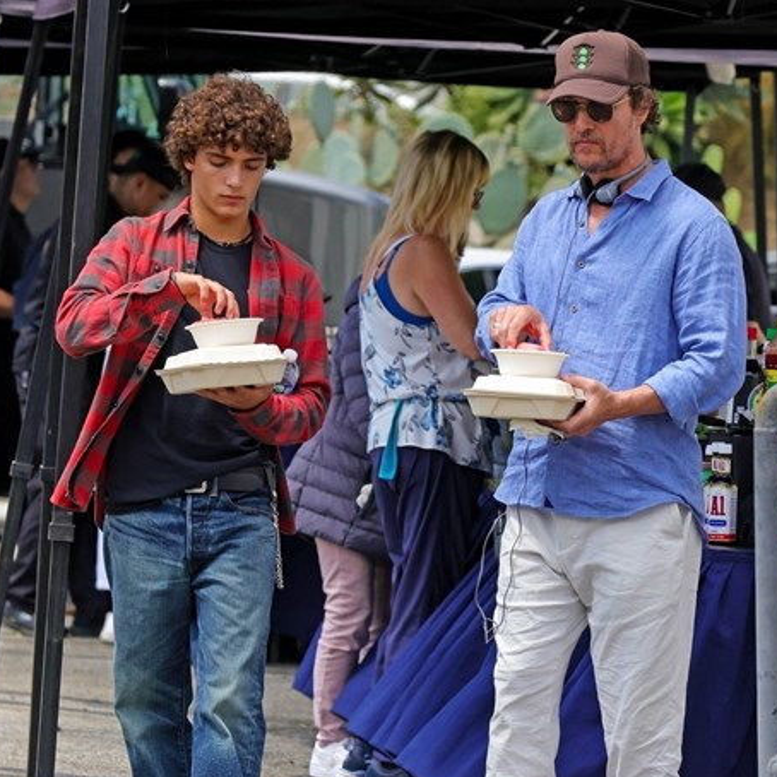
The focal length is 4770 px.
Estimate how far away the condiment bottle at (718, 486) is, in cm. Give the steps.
Edges: (721, 440), (720, 544)
Actual size ≈ 26.4 cm
Size in the image = √((721 − 720)² + (544 − 440)²) = 104 px
Depth = focal length × actual size / size in the image = 4770 × 26.4 / 104 = 1210.8 cm
